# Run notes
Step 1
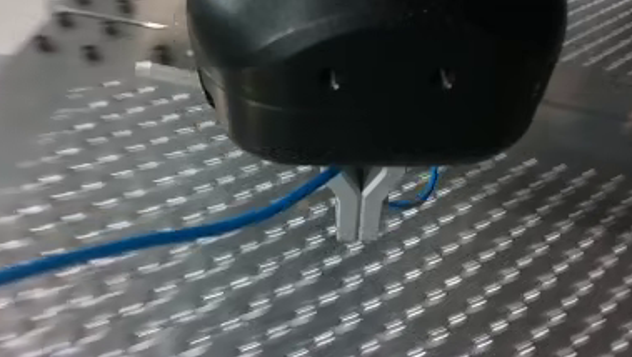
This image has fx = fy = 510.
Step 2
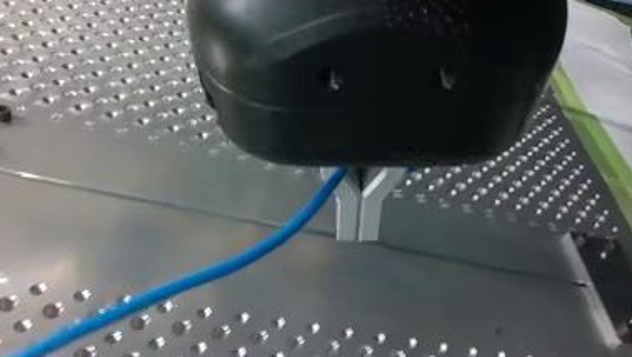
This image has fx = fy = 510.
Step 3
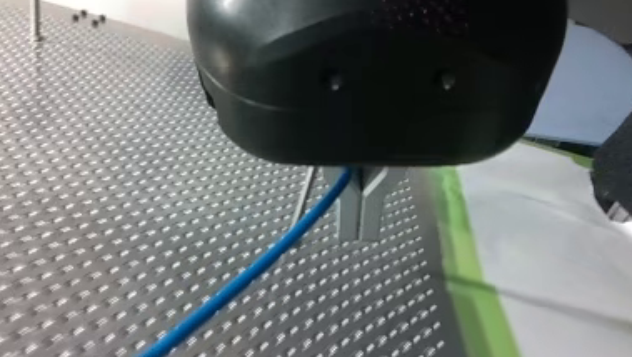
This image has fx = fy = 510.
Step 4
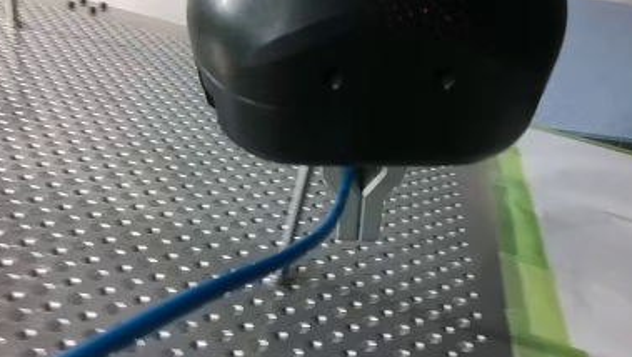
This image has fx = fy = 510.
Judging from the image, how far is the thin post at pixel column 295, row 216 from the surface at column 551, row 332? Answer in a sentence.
The vector from the thin post at pixel column 295, row 216 to the surface at column 551, row 332 has a length of 18.8 cm.
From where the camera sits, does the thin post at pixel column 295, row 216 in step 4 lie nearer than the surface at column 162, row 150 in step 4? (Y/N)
Y
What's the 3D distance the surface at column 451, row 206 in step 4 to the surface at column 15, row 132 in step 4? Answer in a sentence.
A string stretched from the surface at column 451, row 206 in step 4 to the surface at column 15, row 132 in step 4 would measure 36.1 cm.
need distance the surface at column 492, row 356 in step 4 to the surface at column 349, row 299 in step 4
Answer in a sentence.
A string stretched from the surface at column 492, row 356 in step 4 to the surface at column 349, row 299 in step 4 would measure 9.2 cm.
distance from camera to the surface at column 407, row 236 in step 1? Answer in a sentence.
The surface at column 407, row 236 in step 1 appears at a camera distance of 25.7 cm.
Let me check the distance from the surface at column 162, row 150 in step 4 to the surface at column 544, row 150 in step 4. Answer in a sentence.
distance from the surface at column 162, row 150 in step 4 to the surface at column 544, row 150 in step 4 is roughly 45.5 cm
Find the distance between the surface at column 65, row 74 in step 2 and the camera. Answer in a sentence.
The surface at column 65, row 74 in step 2 has a depth from the camera of 35.9 cm.
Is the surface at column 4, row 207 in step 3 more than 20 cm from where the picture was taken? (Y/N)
Y
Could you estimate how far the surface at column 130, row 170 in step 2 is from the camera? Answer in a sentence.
The camera is separated from the surface at column 130, row 170 in step 2 by 31.5 cm.
